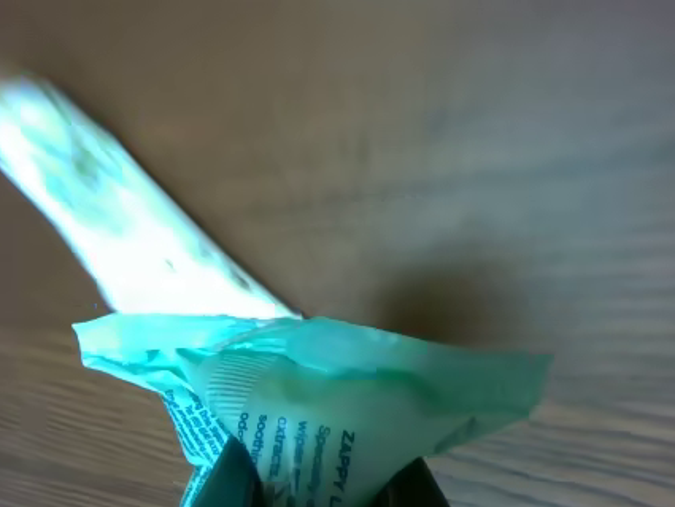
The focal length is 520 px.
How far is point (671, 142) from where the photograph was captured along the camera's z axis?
21.0 centimetres

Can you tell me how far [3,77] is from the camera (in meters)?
0.307

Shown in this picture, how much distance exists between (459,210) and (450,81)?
0.059 m

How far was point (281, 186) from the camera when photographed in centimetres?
25.5

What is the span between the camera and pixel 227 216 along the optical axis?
0.262 m

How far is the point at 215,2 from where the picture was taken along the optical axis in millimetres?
269

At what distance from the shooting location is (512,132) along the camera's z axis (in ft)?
0.743

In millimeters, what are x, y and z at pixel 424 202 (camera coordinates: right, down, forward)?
(39, -23, 236)

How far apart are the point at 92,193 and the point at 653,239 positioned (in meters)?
0.248

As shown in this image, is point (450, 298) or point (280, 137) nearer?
point (450, 298)

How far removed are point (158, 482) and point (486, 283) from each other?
0.646ft

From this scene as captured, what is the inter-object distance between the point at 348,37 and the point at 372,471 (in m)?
0.223

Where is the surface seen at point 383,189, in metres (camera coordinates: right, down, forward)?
(0.021, -0.030, 0.241)

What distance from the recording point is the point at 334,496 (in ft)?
0.211

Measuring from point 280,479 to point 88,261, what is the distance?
0.676ft

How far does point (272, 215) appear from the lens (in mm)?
256

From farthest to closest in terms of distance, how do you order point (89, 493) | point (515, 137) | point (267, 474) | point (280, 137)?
point (89, 493), point (280, 137), point (515, 137), point (267, 474)

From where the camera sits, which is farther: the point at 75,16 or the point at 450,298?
the point at 75,16

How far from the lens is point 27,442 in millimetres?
291

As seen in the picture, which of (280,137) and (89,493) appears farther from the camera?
(89,493)

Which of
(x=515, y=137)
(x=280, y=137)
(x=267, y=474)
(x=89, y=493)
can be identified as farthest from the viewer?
(x=89, y=493)

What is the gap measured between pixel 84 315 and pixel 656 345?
280 millimetres

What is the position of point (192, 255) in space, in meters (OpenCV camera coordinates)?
(-0.068, 0.001, 0.241)
